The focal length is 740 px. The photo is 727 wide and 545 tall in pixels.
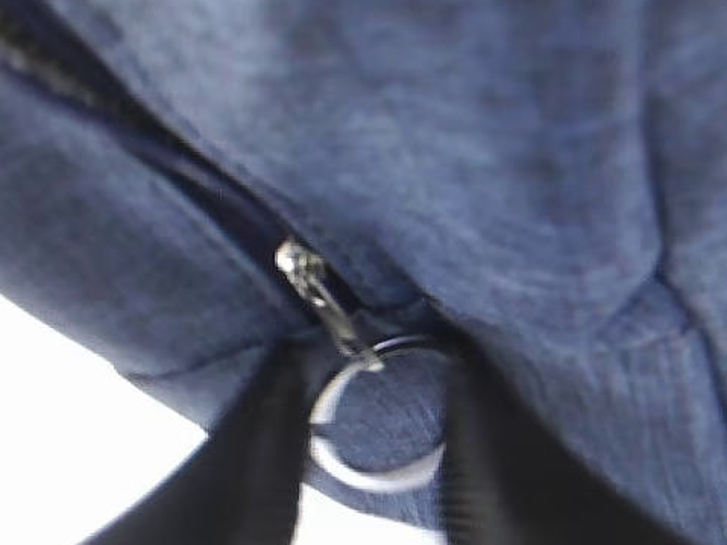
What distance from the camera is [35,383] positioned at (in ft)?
0.994

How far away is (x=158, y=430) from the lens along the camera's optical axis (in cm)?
25.9

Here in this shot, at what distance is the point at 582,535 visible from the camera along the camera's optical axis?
0.070 m

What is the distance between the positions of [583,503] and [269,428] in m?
0.036

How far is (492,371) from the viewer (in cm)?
10.5

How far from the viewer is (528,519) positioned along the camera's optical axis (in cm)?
7.2

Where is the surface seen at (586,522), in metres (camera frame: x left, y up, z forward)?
(-0.021, -0.023, 0.071)

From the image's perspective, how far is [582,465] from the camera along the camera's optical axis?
8.4 cm

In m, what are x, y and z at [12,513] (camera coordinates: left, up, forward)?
(0.126, -0.087, 0.278)

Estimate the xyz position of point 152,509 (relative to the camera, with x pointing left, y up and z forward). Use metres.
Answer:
(0.020, -0.023, 0.075)

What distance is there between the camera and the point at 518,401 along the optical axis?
3.81 inches

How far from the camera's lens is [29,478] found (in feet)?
0.930

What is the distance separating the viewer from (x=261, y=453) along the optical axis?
8.5 centimetres

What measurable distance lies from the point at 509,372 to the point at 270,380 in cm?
3.4
